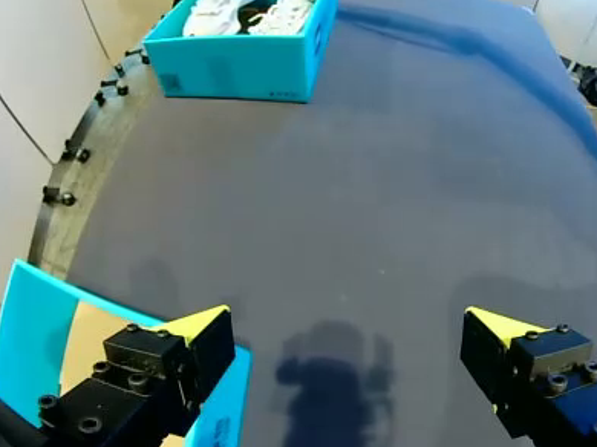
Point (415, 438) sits 12.0 inches from the camera.
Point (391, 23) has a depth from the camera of 25.7 inches.
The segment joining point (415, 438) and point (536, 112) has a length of 24.9 inches.
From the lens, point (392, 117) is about 20.3 inches away.
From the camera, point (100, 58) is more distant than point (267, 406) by 51.8 inches.
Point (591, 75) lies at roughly 56.0 inches from the camera.
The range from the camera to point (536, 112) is 19.8 inches.
